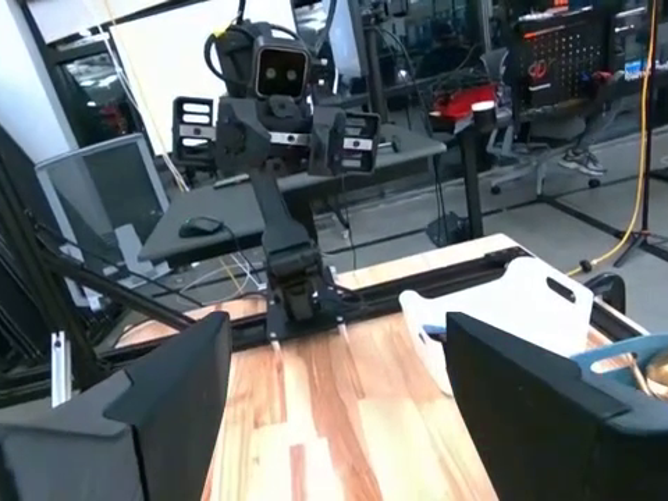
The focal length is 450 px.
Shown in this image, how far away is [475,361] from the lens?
0.091 meters

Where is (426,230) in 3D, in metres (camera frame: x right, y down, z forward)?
(0.617, -0.137, 3.110)

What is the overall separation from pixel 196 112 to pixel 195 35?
2992 mm

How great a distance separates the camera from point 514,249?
2.607 feet

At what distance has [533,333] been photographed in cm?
51.9

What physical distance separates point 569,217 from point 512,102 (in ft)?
3.232

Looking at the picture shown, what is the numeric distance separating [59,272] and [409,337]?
1.687 feet

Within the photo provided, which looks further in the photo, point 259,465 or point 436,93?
point 436,93

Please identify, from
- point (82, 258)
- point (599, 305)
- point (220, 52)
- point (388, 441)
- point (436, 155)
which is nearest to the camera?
point (220, 52)

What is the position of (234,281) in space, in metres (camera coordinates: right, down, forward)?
(-0.672, 0.209, 2.994)

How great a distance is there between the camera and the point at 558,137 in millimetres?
3054

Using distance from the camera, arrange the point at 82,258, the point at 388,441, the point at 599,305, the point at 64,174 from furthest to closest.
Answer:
1. the point at 82,258
2. the point at 64,174
3. the point at 599,305
4. the point at 388,441

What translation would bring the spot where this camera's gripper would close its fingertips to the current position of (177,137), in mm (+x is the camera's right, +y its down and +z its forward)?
(-137, -116, 268)

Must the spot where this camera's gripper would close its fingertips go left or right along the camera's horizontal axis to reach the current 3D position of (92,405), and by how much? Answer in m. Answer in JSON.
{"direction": "left", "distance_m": 0.036}

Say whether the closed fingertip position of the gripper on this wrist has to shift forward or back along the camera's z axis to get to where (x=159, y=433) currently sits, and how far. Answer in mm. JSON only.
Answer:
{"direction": "back", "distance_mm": 46}

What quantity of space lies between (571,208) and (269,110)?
9.789ft

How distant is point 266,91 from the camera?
0.407 metres

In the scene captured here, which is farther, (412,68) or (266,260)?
(412,68)

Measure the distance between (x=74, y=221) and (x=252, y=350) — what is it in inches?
59.65

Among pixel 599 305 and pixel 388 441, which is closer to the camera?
pixel 388 441

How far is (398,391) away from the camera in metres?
0.562

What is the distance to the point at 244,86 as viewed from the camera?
438mm

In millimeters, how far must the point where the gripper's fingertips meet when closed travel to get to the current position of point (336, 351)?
567

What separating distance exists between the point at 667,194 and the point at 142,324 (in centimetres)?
313.8

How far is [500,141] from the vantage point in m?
3.303

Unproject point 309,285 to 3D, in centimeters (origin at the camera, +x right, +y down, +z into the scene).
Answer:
(-4.0, 5.5, 70.9)

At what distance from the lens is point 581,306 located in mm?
528
